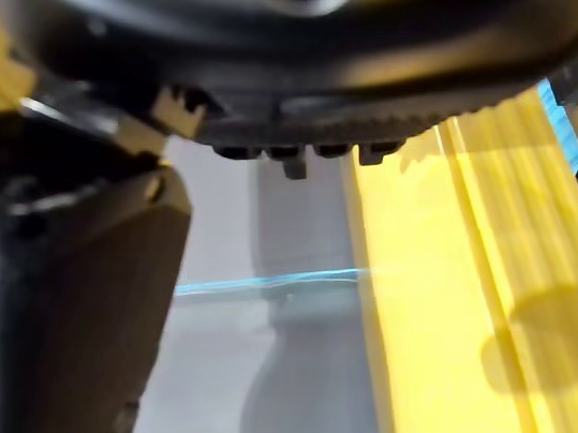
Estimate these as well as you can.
Q: The point at <109, 414> and the point at <454, 198>: how much farther off is the second one? Round it.
A: Approx. 7 cm.
Q: Is the point at <525, 118> more than 8.3 cm from where the picture was taken?
A: Yes.
Q: Where along the depth axis is the point at <508, 193>, counting from the camera? Round it.
A: Approx. 12 cm.
Q: Given the point at <238, 123> and the point at <484, 265>, return the one closer to the camera.
A: The point at <238, 123>.
